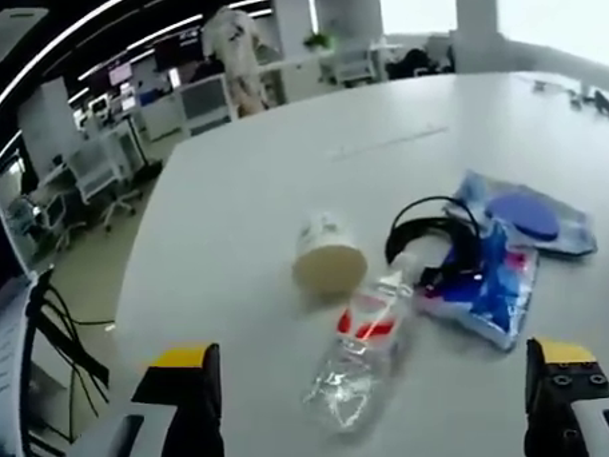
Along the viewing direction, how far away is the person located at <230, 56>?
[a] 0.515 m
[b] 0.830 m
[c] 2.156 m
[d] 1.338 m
[c] 2.156 m
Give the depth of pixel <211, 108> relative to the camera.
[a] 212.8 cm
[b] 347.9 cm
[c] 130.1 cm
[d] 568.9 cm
[a] 212.8 cm
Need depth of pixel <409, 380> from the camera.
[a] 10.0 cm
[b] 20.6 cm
[b] 20.6 cm
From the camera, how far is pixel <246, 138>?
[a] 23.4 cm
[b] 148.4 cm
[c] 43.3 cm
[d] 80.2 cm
[d] 80.2 cm
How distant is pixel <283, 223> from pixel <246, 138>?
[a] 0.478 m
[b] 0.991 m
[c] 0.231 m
[a] 0.478 m
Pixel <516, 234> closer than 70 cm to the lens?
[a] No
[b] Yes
[b] Yes
